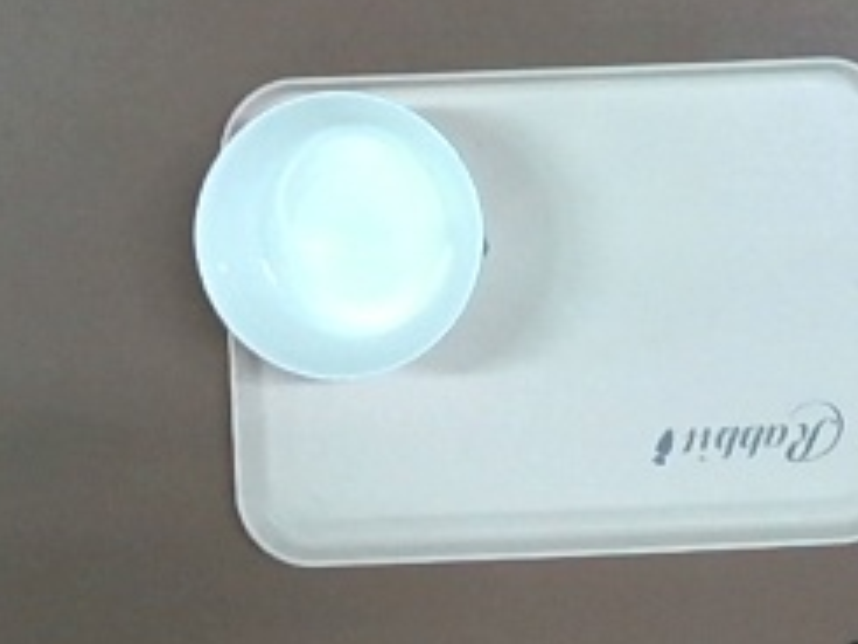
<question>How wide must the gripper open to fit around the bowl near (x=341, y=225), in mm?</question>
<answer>Around 122 mm across.</answer>
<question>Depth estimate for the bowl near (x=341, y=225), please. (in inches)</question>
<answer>Around 23.5 in.</answer>
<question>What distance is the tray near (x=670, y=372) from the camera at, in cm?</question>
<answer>Approximately 61.6 cm.</answer>
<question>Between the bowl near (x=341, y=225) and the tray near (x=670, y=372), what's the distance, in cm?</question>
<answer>They're about 16.2 cm apart.</answer>
